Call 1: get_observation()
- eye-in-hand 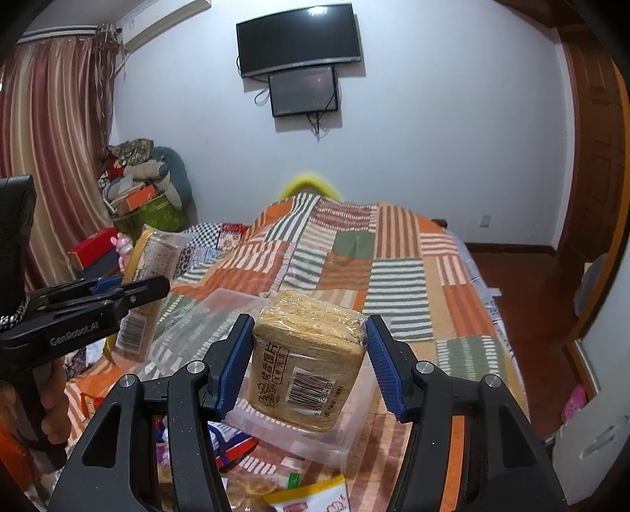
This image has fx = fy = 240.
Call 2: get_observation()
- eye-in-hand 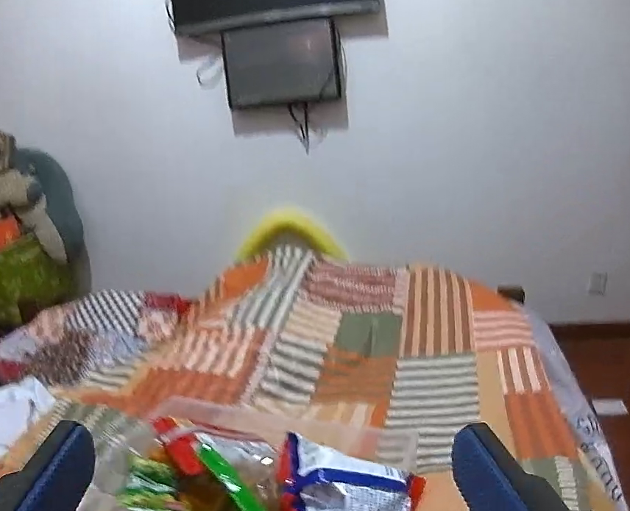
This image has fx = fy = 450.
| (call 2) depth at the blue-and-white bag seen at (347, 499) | 0.7 feet |
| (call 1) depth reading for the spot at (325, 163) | 4.7 feet |
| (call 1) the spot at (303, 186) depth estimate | 4.9 feet |
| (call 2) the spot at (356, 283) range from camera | 2.8 feet |
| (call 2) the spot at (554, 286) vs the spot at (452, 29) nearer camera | the spot at (452, 29) |
